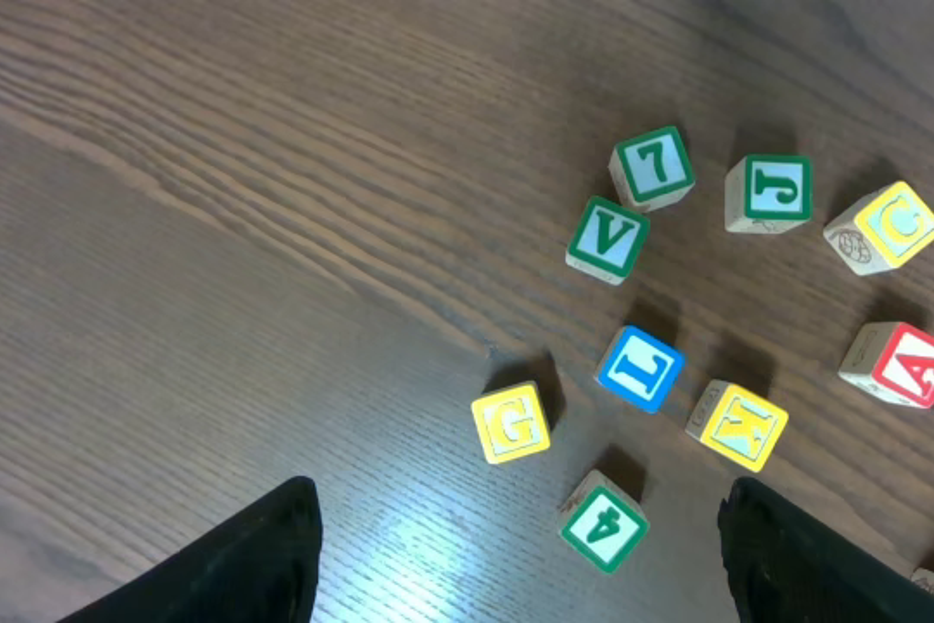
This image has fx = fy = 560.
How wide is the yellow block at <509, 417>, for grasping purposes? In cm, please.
3.0 centimeters
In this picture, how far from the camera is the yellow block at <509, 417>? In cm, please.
25.5 centimeters
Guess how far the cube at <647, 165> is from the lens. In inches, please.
10.2 inches
